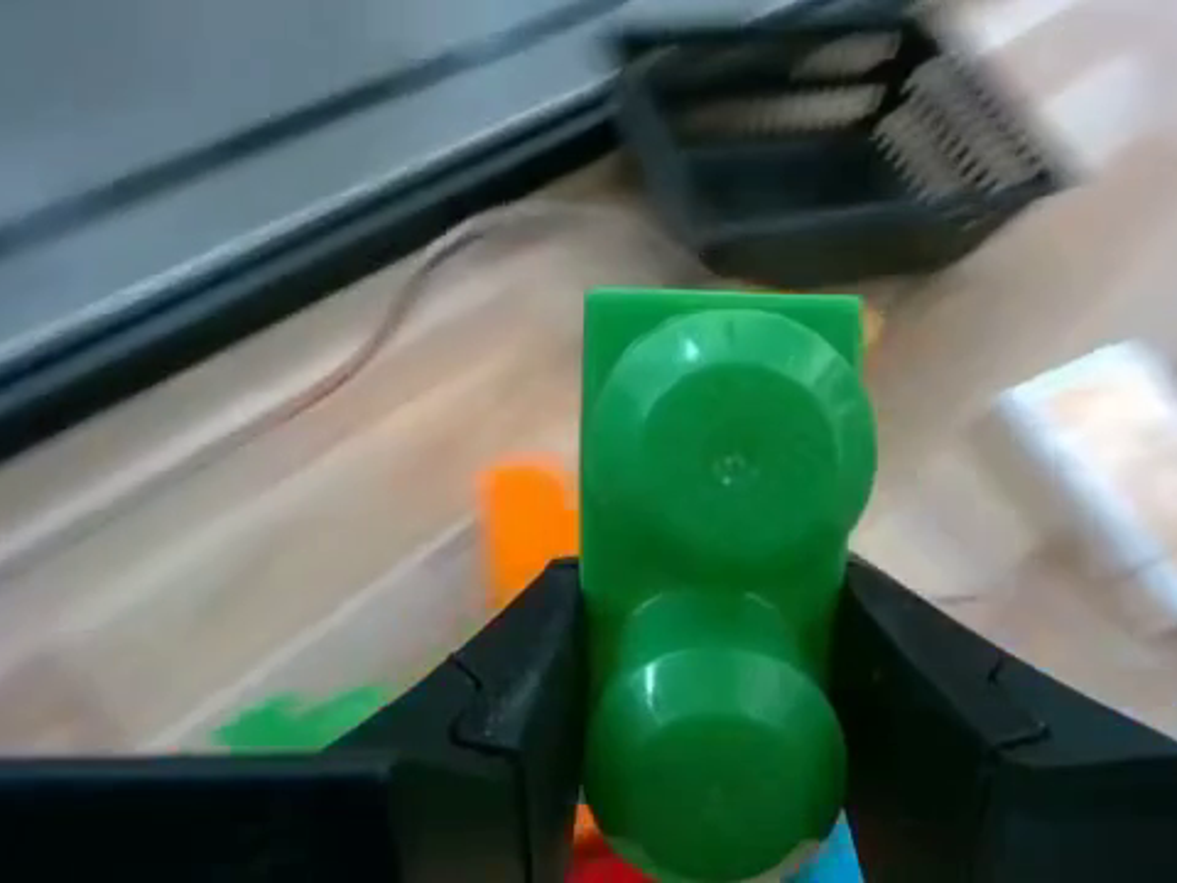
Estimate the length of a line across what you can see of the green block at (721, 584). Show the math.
Physical size ≈ 2.7 cm
Endpoints: (582, 584), (839, 584)
Apparent size = 839 − 582 = 257 px
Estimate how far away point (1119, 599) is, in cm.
26.1
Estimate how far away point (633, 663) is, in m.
0.077
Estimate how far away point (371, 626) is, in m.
0.224
